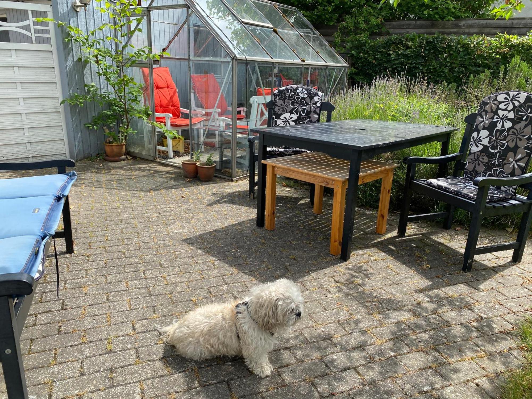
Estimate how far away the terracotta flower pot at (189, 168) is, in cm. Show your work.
Edge pixels: (189, 159), (189, 178)
Physical size ≈ 31.5 cm
Size in pixels = 178 - 159 = 19 px
Focal length ≈ 410 px
Depth = focal length · physical size / size in pixels = 410 · 31.5 / 19 = 679.7 cm
